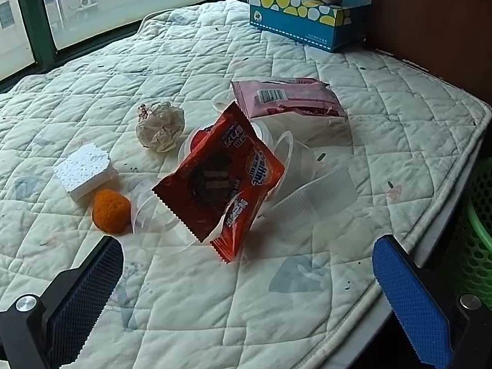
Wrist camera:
**Question:** Which way would a fan aimed from the white foam block at 84,169 at the crumpled paper ball at 161,127 push the air, left or right as seen by the camera?
**Answer:** right

**Question:** Looking through the back of a transparency of this image, is the crumpled paper ball at 161,127 on the right or left of the white foam block at 84,169?
**Answer:** left

**Question:** Going from the bottom of the image toward the top, which do you get to later: the crumpled paper ball at 161,127 or the orange ball at 112,211?
**Answer:** the crumpled paper ball

